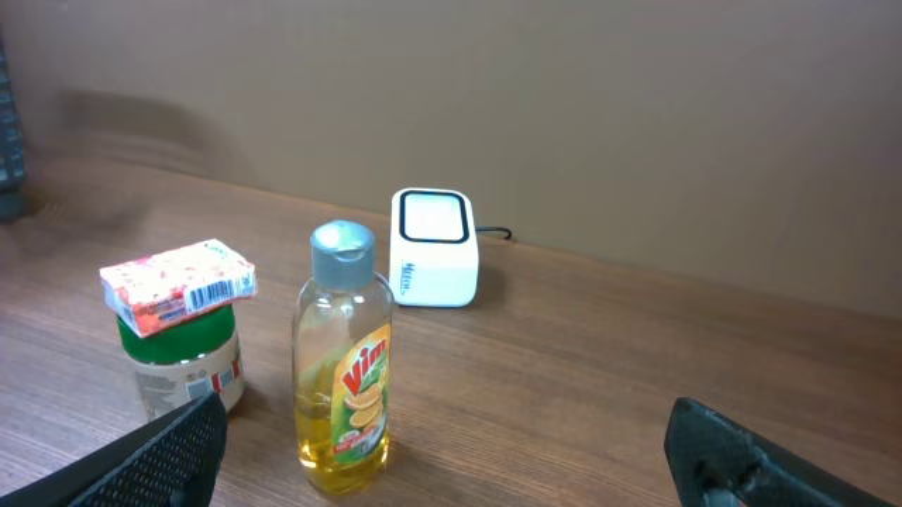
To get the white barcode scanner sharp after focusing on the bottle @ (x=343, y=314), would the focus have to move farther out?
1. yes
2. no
1
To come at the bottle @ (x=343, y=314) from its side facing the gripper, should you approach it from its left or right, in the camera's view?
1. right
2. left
1
